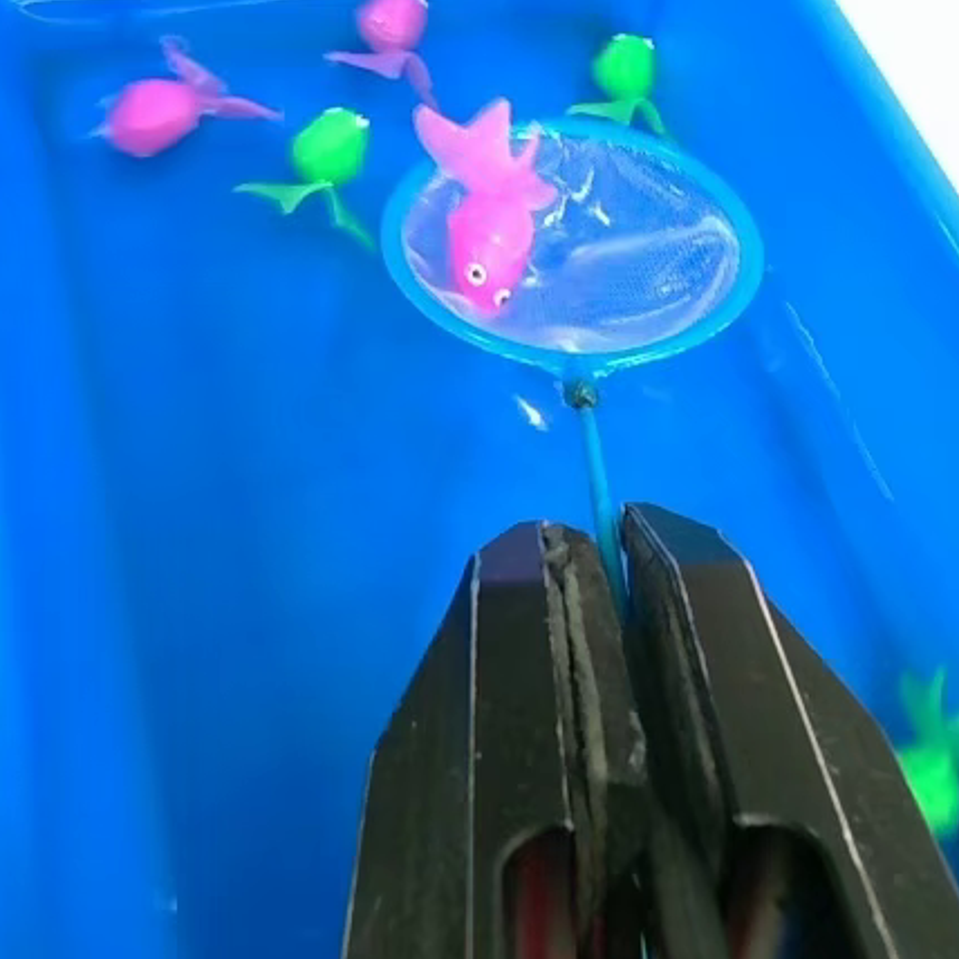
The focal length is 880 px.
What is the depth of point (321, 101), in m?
0.235
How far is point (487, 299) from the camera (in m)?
0.167
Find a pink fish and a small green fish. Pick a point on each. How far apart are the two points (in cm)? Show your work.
Pink fish: at (487, 227), depth ≈ 17.3 cm
Small green fish: at (955, 747), depth ≈ 18.6 cm
Offset in the image plane ≈ 14.6 cm
Depth offset = 18.6 − 17.3 = 1.3 cm
Straight-line distance = √(offset in the image plane² + depth offset²) = √(14.6² + 1.3²) = 14.7 cm
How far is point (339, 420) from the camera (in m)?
0.197
